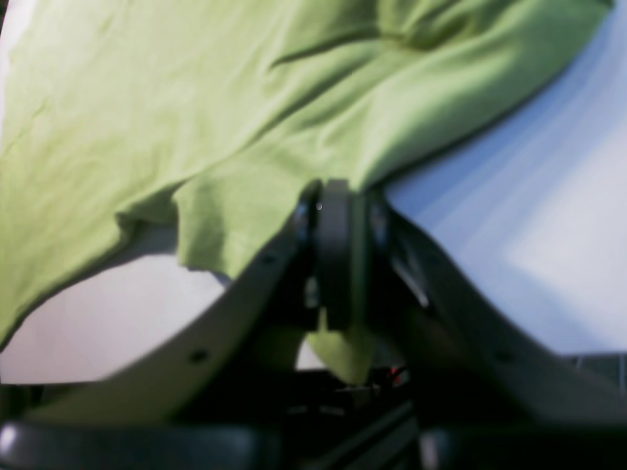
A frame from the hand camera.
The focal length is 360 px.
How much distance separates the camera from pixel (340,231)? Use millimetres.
Pixel (340,231) sits about 92 millimetres away.
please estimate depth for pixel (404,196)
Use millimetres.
About 119 millimetres from the camera.
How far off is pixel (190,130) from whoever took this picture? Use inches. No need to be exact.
About 8 inches.
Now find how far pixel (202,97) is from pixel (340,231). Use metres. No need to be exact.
roughly 0.15 metres
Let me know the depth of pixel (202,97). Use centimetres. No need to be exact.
Maybe 21 centimetres.
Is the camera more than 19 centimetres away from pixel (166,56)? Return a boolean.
True
